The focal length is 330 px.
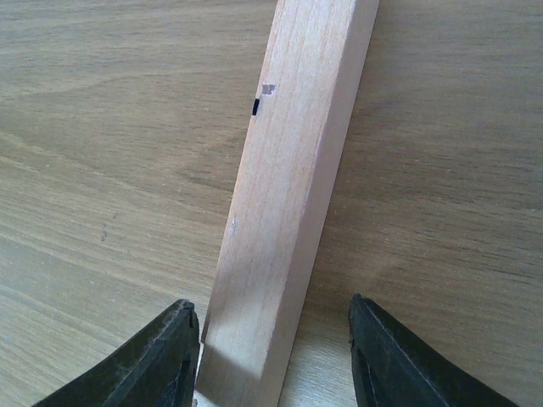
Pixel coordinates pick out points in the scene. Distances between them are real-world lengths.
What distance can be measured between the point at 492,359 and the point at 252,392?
0.205 ft

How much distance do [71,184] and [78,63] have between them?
0.053 m

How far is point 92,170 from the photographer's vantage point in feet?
0.458

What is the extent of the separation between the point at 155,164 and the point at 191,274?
4.4cm

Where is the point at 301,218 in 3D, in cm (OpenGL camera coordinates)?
(0.7, -0.3, -8.1)

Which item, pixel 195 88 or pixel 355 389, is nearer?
pixel 355 389

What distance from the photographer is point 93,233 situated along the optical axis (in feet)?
0.455

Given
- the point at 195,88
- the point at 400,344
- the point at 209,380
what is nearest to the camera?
the point at 400,344

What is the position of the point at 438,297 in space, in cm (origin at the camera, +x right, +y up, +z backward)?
(4.5, -2.5, -9.0)

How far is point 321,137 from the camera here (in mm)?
80

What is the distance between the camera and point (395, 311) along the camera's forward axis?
0.094 m

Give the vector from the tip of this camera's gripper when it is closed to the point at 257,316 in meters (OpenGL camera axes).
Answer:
(-0.004, 0.005, 0.013)

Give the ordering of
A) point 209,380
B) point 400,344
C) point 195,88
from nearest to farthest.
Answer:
point 400,344 < point 209,380 < point 195,88

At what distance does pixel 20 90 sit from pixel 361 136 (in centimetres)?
16.3

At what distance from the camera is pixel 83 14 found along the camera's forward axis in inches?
5.60

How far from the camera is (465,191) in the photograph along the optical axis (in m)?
0.088

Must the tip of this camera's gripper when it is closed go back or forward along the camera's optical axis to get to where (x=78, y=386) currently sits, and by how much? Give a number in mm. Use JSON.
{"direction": "back", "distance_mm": 42}

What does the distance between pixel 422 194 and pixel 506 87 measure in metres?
0.034

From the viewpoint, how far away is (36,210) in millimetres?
153

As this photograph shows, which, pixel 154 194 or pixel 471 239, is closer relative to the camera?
pixel 471 239

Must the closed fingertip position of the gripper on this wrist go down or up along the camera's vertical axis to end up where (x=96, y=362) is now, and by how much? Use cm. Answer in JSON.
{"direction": "down", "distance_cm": 3.3}

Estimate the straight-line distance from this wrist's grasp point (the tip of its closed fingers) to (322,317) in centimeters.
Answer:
1.6

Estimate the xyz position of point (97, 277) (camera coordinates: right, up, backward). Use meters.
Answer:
(-0.073, -0.030, -0.138)

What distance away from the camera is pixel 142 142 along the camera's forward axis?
5.08 inches

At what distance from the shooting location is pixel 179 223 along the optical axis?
0.122 meters

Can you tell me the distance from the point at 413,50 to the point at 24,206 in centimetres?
17.6

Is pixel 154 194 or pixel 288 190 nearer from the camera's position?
pixel 288 190
